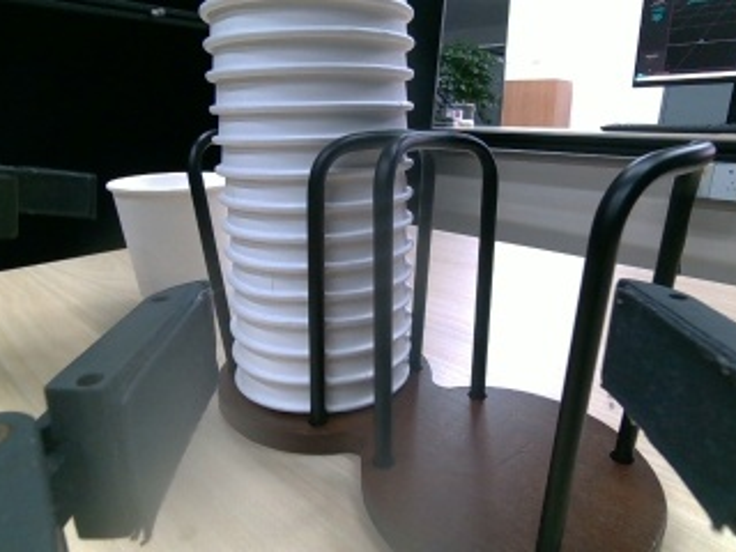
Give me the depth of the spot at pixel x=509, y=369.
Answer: 28.4 cm
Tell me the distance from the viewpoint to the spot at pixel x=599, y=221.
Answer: 11.0 cm
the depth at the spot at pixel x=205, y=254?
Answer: 23.7 cm
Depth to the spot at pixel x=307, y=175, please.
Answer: 18.5 cm
